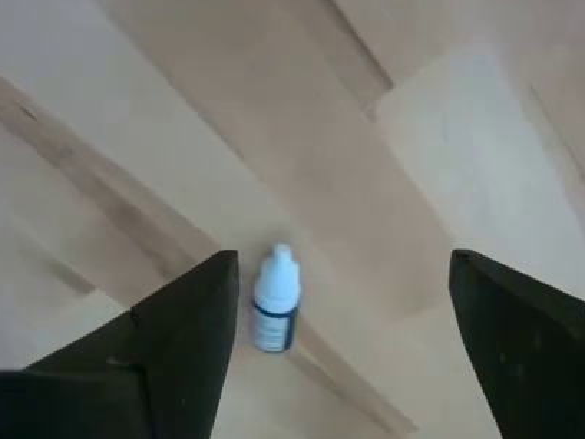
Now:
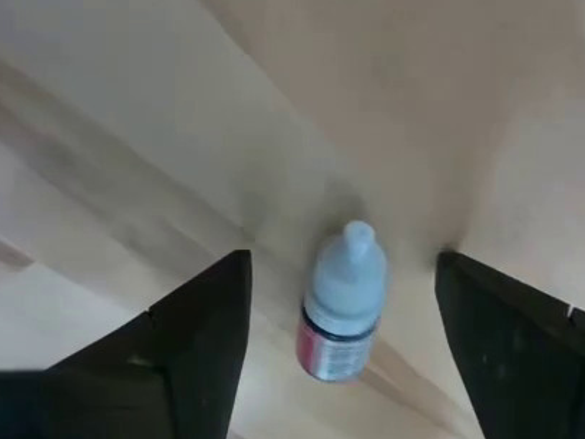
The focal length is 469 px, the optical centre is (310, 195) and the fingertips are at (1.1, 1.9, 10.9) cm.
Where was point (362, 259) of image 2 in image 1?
[285, 262]
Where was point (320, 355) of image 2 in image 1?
[261, 328]
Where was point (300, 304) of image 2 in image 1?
[250, 297]
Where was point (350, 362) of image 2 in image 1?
[280, 334]
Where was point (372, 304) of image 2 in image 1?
[292, 292]
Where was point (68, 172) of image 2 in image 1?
[132, 224]
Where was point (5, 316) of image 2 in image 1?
[60, 336]
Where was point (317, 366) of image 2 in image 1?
[259, 337]
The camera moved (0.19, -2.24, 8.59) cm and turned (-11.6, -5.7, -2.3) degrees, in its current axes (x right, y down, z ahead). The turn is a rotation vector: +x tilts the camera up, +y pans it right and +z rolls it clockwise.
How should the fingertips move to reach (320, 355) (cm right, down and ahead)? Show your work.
Match in image 1: (261, 328)
Lens distortion: small
Without the rotation = (261, 328) rotated by (11.6, 5.7, 2.3) degrees = (306, 228)
Parallax in y = 228 - 355 = -127 px
Pixels from centre = 228 - 195 = 33 px
Depth = (focal length · move down - pixels from centre · move ahead) / parallax = (469 · (-2.24) - 33 · 8.59) / (-127) = (-1050.56 - 283.47) / (-127) = -1334.03 / (-127) = 10.5 cm
Right of the camera = (x - centre x) · depth / focal length = (320 - 310) · 10.5 / 469 = 0.2 cm
Down from the camera = (y - centre y) · depth / focal length = (355 - 195) · 10.5 / 469 = 3.6 cm
From the fingertips = (right, down, depth) - fingertips = (0.2, 3.6, 10.5) - (1.1, 1.9, 10.9) = (-0.9, 1.7, -0.4) cm
Between the fingers? maybe
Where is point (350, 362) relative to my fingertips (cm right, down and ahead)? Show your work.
Match in image 1: (280, 334)
Lens distortion: small
Without the rotation = (280, 334) rotated by (11.6, 5.7, 2.3) degrees = (324, 235)
Parallax in y = 235 - 362 = -127 px
Pixels from centre = 235 - 195 = 40 px
Depth = (focal length · move down - pixels from centre · move ahead) / parallax = (469 · (-2.24) - 40 · 8.59) / (-127) = (-1050.56 - 343.6) / (-127) = -1394.16 / (-127) = 11.0 cm
Right of the camera = (x - centre x) · depth / focal length = (350 - 310) · 11.0 / 469 = 0.9 cm
Down from the camera = (y - centre y) · depth / focal length = (362 - 195) · 11.0 / 469 = 3.9 cm
From the fingertips = (right, down, depth) - fingertips = (0.9, 3.9, 11.0) - (1.1, 1.9, 10.9) = (-0.2, 2.0, 0.1) cm
Between the fingers? no
